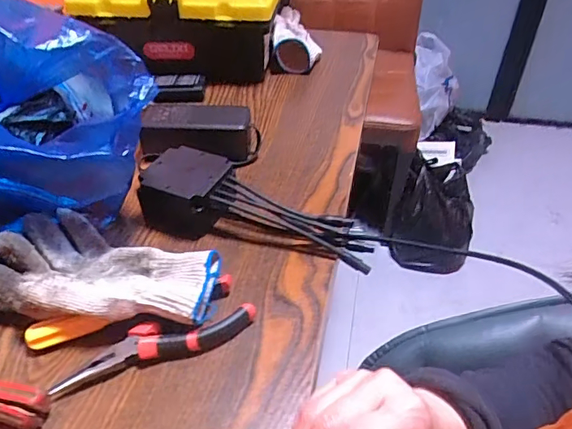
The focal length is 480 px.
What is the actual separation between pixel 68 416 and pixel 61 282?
98mm

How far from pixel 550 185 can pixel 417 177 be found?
0.605 m

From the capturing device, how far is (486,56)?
1.574 metres

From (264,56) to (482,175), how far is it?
1142 mm

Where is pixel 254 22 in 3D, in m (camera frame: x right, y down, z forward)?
(-0.041, -0.253, 0.631)

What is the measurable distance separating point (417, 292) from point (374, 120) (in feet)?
1.573

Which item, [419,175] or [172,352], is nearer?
[172,352]

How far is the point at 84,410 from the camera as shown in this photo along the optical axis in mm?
342

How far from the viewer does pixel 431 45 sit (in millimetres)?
1383

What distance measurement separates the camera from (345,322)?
1.231 meters

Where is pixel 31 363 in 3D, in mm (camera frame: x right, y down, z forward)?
(-198, 116, 364)

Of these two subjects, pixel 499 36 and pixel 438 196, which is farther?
pixel 499 36

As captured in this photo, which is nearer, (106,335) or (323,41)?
(106,335)

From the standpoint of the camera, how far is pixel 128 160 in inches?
16.00

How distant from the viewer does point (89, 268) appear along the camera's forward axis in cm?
41.7

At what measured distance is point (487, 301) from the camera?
1260 mm

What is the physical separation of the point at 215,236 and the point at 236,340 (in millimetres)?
121

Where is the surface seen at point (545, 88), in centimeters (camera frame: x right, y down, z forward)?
(87.7, -42.8, 167.2)

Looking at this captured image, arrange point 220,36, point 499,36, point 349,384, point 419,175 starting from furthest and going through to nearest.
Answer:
point 499,36 > point 419,175 > point 220,36 > point 349,384

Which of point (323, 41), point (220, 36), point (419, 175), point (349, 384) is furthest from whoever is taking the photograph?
point (419, 175)

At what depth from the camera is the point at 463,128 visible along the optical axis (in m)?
1.657

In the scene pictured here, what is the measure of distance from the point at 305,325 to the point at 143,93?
243 millimetres

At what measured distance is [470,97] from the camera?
1628mm
